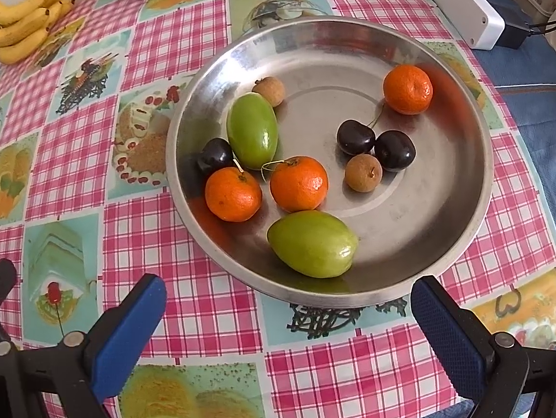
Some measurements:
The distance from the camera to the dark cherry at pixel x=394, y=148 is 19 cm.
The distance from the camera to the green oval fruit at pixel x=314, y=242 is 16 cm.
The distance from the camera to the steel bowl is 19 cm.
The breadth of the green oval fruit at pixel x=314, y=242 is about 4 cm.
